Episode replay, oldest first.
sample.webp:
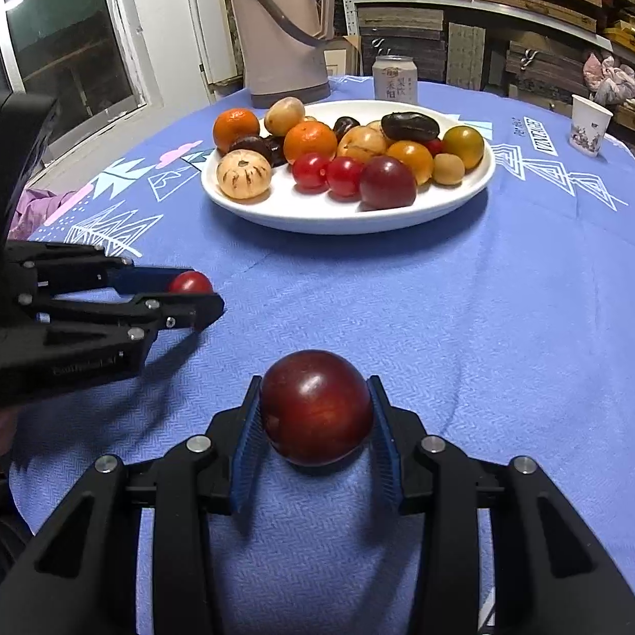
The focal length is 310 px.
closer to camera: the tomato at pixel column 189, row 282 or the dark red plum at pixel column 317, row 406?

The dark red plum is closest.

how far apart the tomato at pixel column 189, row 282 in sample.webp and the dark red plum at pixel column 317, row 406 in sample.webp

About 11.4 centimeters, straight-line.

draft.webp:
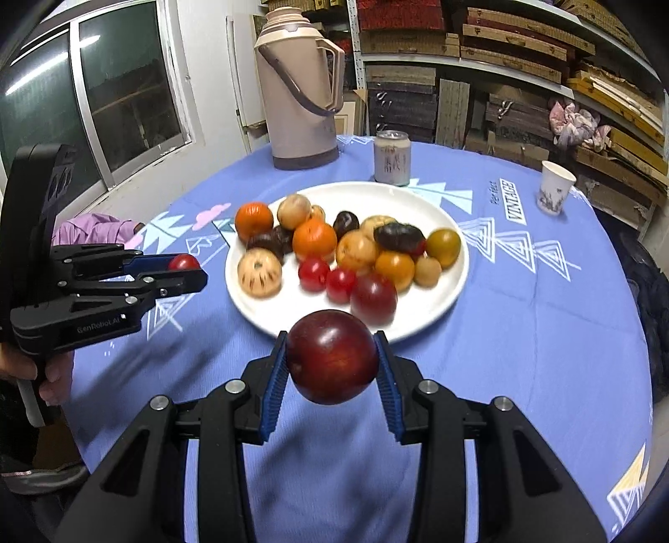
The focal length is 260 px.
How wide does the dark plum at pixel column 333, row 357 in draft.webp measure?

Somewhere near 3.7 centimeters.

